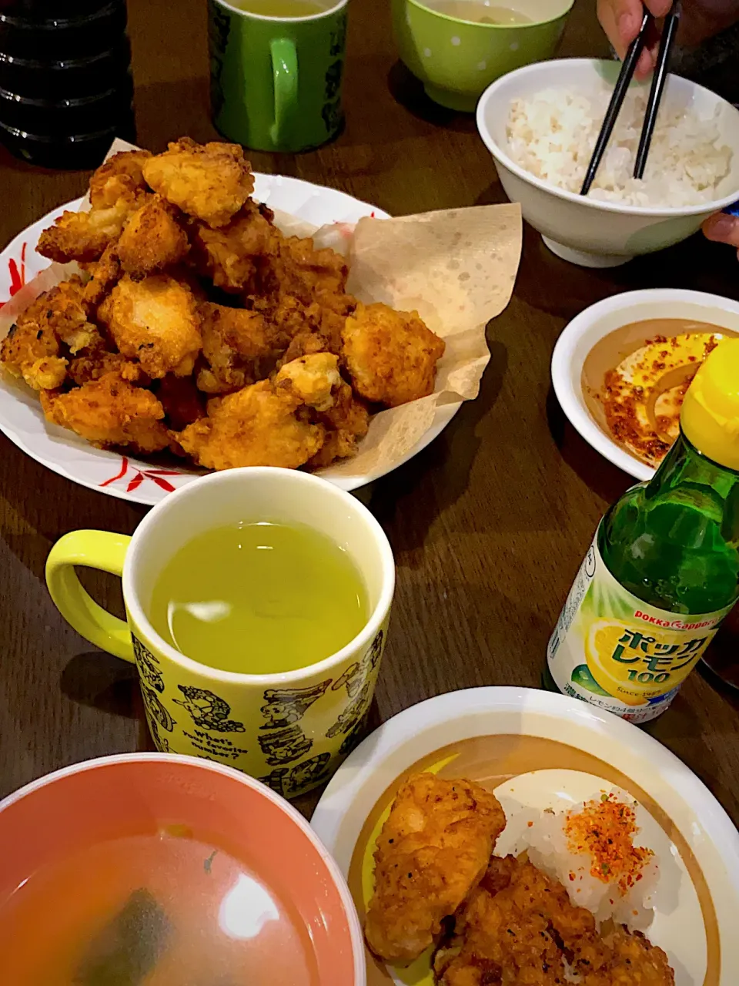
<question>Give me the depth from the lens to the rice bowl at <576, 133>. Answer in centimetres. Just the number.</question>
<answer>68.0</answer>
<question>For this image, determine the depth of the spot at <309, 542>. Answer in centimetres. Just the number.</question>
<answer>44.6</answer>
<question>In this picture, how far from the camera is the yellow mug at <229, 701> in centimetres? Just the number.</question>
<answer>38.5</answer>
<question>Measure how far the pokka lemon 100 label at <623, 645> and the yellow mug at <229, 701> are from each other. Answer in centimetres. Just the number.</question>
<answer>13.3</answer>
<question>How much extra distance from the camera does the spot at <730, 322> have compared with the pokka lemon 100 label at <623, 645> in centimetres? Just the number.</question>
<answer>18.1</answer>
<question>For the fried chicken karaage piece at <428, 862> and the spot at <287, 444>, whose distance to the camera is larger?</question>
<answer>spot at <287, 444></answer>
